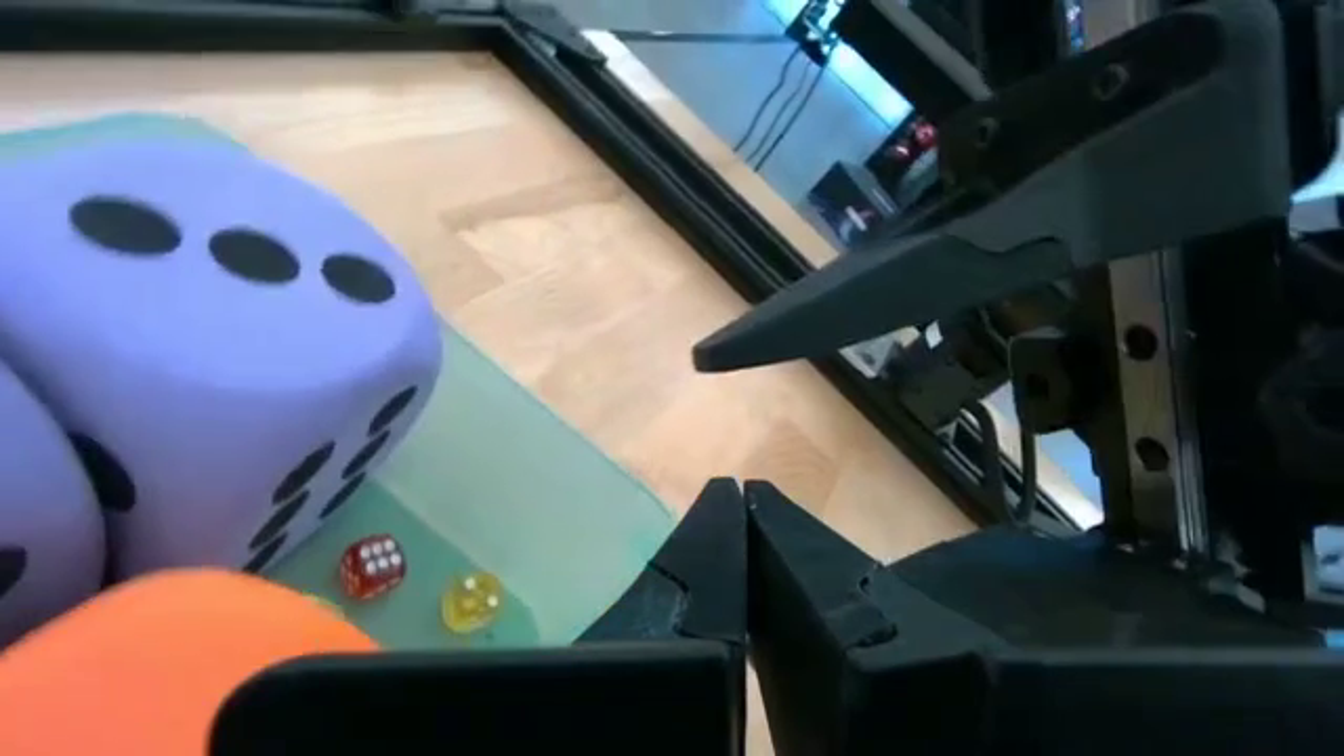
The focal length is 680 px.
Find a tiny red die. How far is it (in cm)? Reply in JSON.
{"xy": [372, 563], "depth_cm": 18.8}
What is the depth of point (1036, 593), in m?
0.111
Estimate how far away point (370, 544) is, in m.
0.191
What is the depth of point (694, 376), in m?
0.351
